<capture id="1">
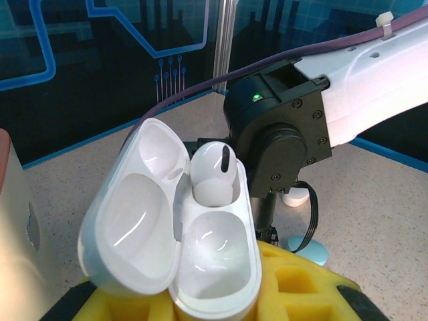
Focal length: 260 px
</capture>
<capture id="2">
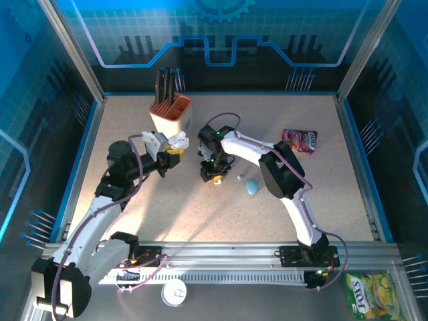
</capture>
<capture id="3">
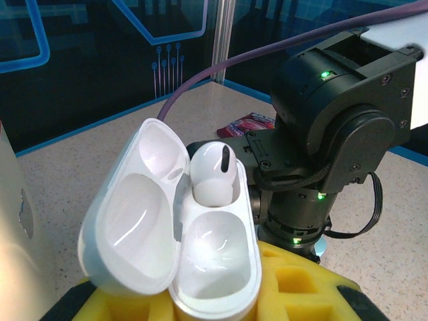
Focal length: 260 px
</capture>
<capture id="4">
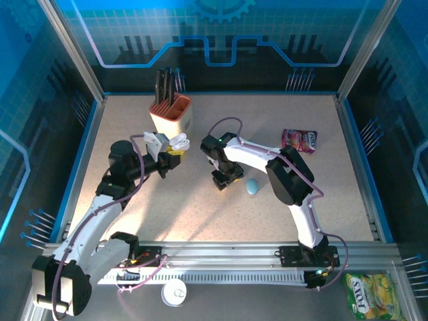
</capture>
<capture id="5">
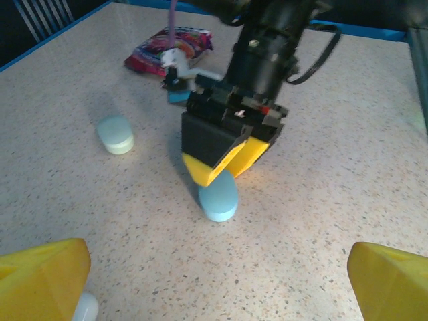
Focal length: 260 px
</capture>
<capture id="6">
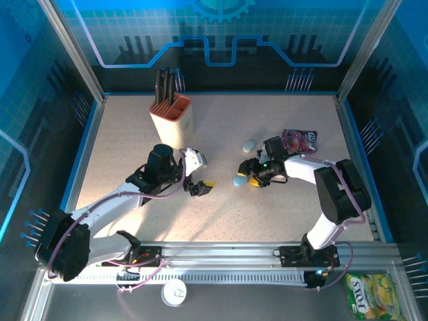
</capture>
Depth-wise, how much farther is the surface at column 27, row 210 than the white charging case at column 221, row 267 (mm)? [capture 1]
187mm
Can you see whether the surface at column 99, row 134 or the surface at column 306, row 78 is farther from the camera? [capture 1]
The surface at column 99, row 134
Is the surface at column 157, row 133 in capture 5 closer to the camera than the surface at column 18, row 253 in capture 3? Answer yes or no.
No
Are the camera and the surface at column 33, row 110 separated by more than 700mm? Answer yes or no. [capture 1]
No
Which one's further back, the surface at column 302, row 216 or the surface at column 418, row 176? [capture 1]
The surface at column 418, row 176
